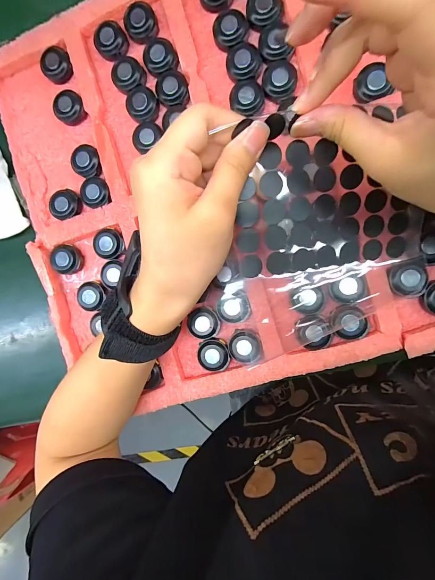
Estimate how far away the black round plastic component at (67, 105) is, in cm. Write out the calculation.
Edges: (69, 89), (69, 125)
Actual span ≈ 3.5 cm
Apparent span = 125 − 89 = 36 px
Focal length ≈ 300 px
Distance from the camera = focal length × actual span / apparent span = 300 × 3.5 / 36 = 29.2 cm
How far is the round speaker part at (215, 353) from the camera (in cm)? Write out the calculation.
Edges: (213, 339), (213, 372)
Actual span ≈ 3.0 cm
Apparent span = 372 − 339 = 33 px
Distance from the camera = focal length × actual span / apparent span = 300 × 3.0 / 33 = 27.3 cm
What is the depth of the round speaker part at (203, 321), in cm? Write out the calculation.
Edges: (186, 323), (220, 323)
Actual span ≈ 3.0 cm
Apparent span = 220 − 186 = 34 px
Distance from the camera = focal length × actual span / apparent span = 300 × 3.0 / 34 = 26.5 cm
